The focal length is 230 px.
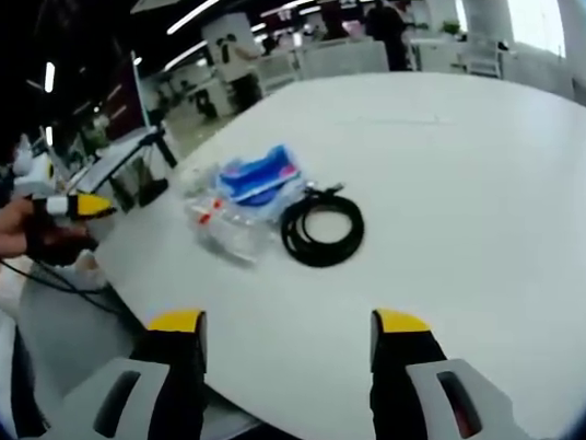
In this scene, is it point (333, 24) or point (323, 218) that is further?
point (333, 24)

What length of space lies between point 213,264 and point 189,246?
0.07 metres

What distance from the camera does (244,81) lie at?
296.2 centimetres

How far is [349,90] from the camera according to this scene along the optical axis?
726 mm

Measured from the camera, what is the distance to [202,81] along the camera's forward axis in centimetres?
382.7

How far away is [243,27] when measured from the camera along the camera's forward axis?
10.239 ft

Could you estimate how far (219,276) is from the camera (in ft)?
0.94

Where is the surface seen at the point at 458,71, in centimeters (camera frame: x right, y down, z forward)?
(219.9, -187.4, 195.5)

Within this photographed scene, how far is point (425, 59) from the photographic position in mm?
2019

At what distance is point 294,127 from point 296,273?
43.9 centimetres

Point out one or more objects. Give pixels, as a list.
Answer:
- cable (321, 230)

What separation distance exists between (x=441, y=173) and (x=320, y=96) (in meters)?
0.59

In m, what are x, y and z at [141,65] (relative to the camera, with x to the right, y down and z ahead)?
(-3.292, -3.375, 3.405)

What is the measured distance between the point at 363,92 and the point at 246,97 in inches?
119.85

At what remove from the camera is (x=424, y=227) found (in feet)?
0.82

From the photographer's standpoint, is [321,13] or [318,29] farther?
[318,29]

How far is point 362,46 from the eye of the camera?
86.4cm

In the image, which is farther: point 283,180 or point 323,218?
point 283,180
